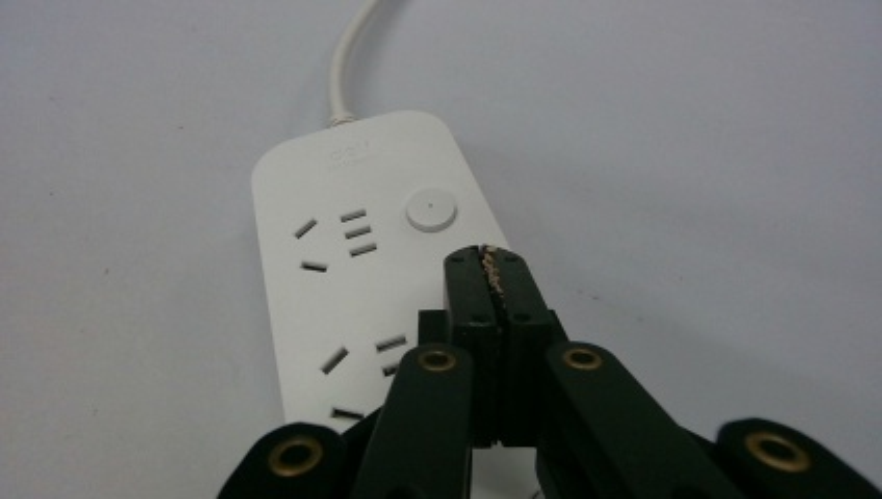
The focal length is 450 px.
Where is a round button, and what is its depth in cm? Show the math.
Pixel: (431, 208)
Edges: (406, 209), (456, 209)
Apparent span = 456 - 406 = 50 px
Real span ≈ 1.4 cm
Depth = focal length × real span / apparent span = 450 × 1.4 / 50 = 12.6 cm
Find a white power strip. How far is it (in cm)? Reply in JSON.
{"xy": [358, 273], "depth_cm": 12.1}
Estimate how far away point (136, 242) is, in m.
0.167
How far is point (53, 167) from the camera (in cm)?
19.0
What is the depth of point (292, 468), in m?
0.055
